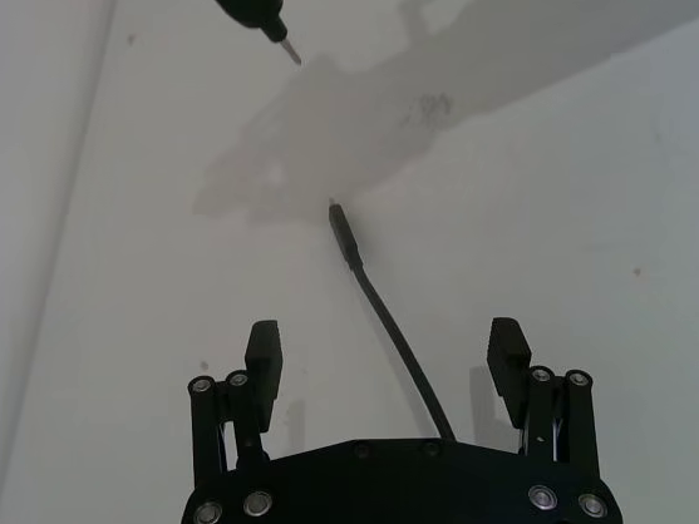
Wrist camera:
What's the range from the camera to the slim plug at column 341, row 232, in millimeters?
Close to 255 mm.
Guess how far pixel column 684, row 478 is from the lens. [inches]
Close to 7 in.
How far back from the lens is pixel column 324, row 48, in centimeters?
Depth: 31 cm.
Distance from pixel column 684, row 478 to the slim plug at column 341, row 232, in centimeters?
They're about 18 cm apart.
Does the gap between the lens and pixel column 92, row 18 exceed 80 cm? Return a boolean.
False
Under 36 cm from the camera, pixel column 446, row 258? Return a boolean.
True
